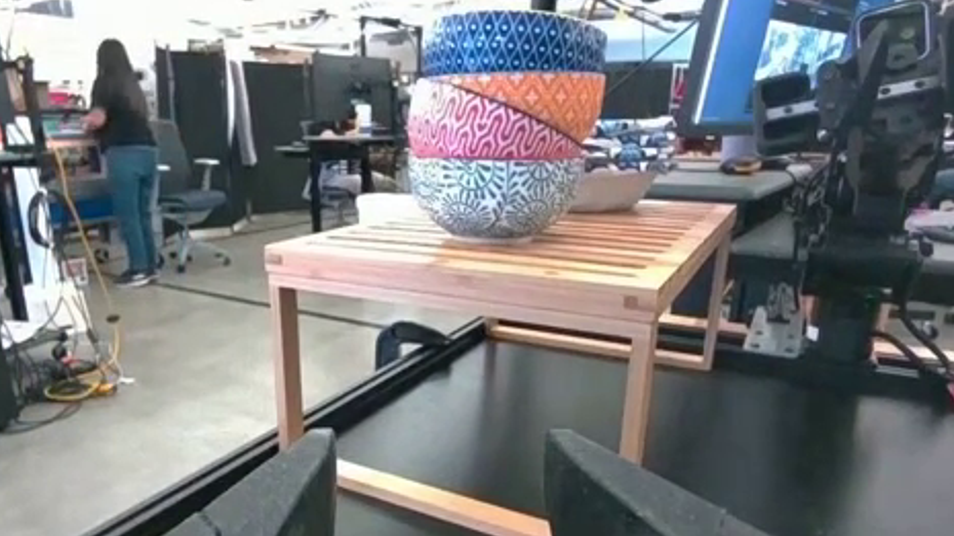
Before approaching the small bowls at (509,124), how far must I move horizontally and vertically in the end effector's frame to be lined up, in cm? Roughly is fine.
right by 6 cm, then up by 4 cm
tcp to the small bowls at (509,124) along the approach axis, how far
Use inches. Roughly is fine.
12 in
